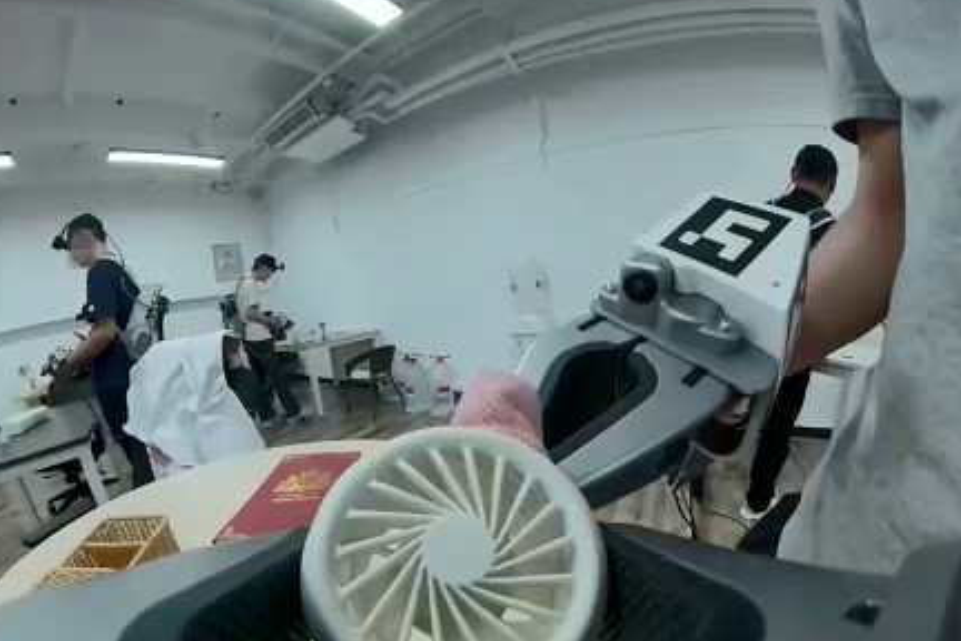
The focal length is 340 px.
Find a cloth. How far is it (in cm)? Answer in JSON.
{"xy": [494, 408], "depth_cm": 11.3}
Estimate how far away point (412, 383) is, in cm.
325.3
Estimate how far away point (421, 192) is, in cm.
312.9
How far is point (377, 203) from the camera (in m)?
3.465
